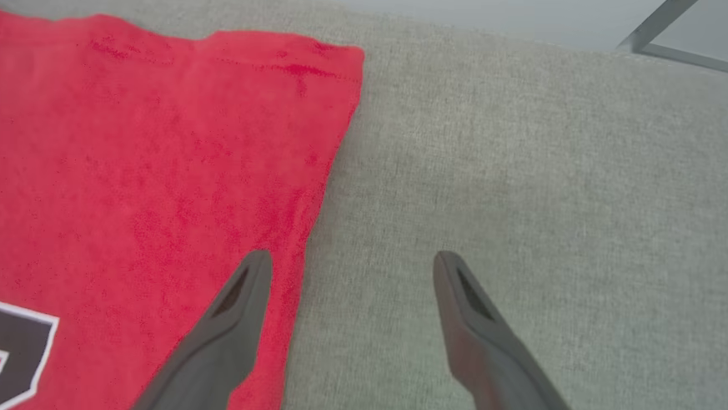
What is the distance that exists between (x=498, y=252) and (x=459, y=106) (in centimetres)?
8.2

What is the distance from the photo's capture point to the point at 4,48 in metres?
0.215

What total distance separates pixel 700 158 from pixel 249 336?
27.0cm

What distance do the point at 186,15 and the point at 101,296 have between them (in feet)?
0.534

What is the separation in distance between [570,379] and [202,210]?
192 mm

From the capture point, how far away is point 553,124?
234mm

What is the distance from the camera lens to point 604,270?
0.705ft

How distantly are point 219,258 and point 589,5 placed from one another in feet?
1.268

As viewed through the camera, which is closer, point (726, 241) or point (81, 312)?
point (81, 312)

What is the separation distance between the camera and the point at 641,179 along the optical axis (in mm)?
231

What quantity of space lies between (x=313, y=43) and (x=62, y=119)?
13.6 centimetres

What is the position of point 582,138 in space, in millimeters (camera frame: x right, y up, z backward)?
(121, 37, -233)

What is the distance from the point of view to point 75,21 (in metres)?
0.223

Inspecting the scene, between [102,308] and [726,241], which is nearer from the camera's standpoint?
[102,308]

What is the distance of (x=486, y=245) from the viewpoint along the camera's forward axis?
0.688 ft

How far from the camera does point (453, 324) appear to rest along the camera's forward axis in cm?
9.3

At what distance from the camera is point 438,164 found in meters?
0.219

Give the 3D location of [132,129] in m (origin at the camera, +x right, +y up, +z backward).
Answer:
(-0.119, 0.038, -0.206)

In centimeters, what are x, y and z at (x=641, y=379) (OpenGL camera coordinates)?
(13.4, -8.4, -20.5)

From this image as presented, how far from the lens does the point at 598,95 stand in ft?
0.796
